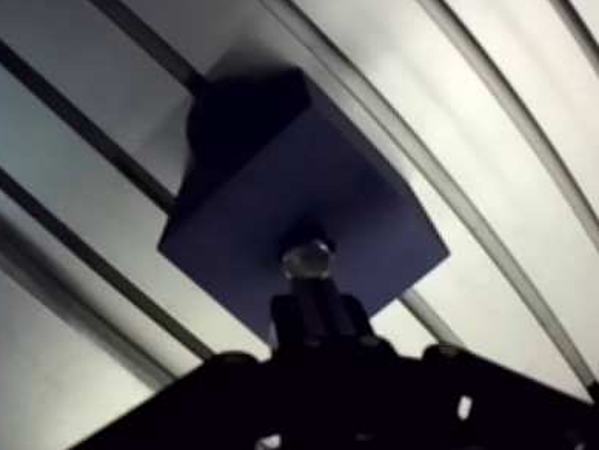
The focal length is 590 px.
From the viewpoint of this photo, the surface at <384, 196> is 19.8 centimetres away.
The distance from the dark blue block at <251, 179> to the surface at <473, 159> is 12.4 centimetres.
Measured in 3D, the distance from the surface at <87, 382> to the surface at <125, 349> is 3.0 centimetres.
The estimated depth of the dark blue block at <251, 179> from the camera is 19.3 centimetres.
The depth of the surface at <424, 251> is 20.7 centimetres.
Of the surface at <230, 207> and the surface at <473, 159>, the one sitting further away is the surface at <473, 159>.
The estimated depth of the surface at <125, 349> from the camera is 29.9 centimetres.
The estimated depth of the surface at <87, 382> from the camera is 29.8 centimetres.
